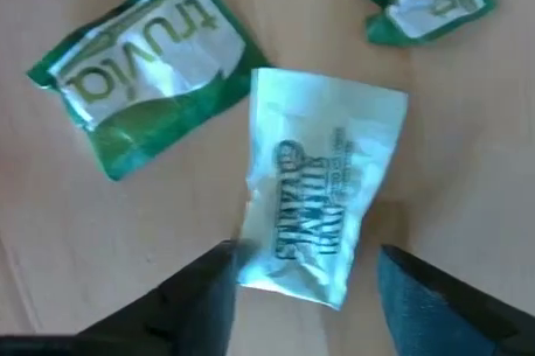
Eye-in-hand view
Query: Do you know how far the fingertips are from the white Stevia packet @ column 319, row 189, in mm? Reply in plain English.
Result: The white Stevia packet @ column 319, row 189 lies roughly 22 mm from the fingertips.
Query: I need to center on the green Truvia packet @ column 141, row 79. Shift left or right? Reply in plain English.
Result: From the hand's current position, the green Truvia packet @ column 141, row 79 is to the left.
